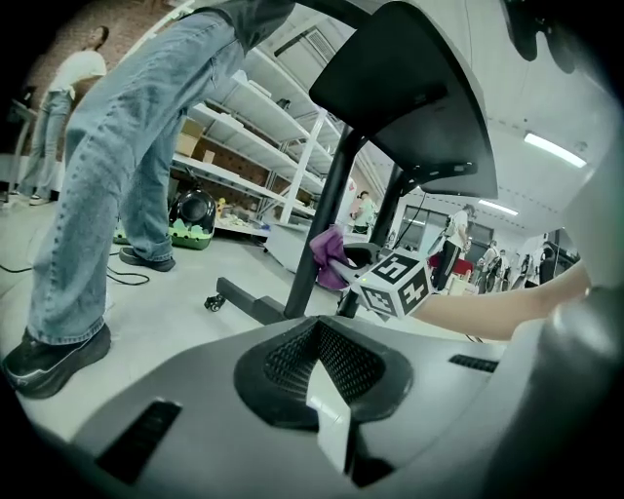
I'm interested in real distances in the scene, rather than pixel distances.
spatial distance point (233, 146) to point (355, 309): 1.99 m.
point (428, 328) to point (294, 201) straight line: 1.79 m.
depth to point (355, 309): 0.44 m.
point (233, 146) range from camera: 1.41 m.
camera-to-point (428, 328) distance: 0.73 m.
